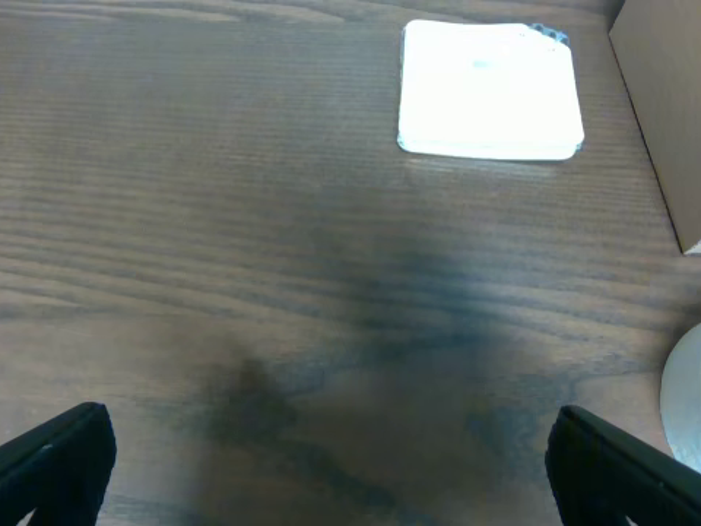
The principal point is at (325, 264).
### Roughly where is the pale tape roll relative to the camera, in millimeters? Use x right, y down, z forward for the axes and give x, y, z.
114, 51, 143

